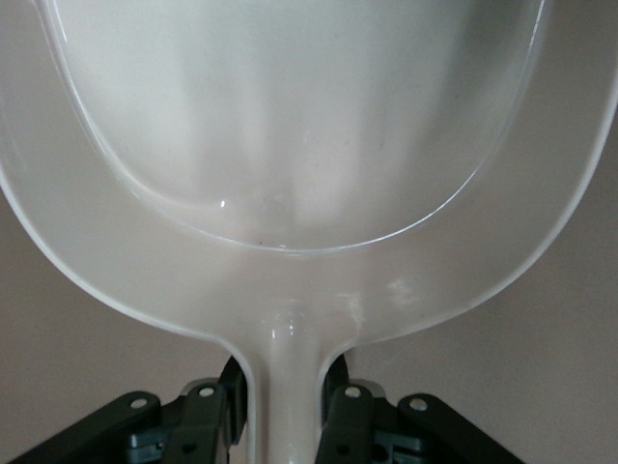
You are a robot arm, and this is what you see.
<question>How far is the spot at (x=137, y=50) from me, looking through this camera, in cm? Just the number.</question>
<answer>16.6</answer>
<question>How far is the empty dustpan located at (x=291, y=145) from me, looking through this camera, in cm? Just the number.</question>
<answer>17.8</answer>
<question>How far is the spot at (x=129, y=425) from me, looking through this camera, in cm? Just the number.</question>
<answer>10.0</answer>
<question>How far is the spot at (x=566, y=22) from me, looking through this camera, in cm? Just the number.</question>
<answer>14.2</answer>
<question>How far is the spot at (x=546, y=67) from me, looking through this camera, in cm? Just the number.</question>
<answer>15.1</answer>
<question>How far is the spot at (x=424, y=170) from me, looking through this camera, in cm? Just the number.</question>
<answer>17.9</answer>
